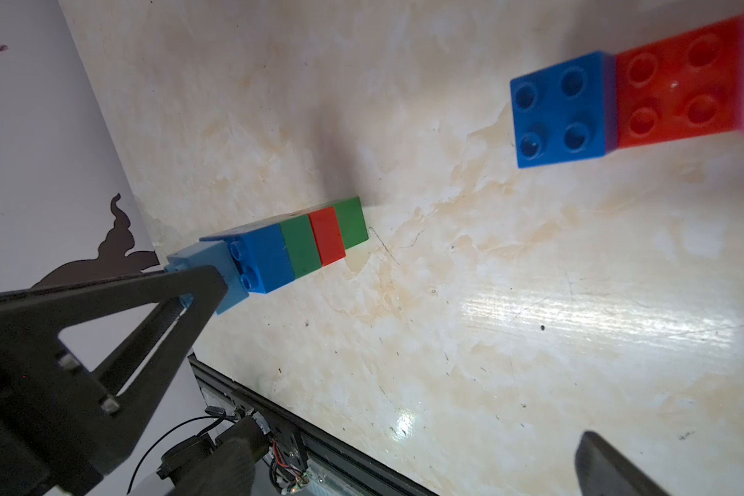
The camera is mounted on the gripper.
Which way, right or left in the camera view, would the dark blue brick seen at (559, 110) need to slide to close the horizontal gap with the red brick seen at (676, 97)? right
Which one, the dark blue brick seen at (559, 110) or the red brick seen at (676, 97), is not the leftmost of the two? the red brick
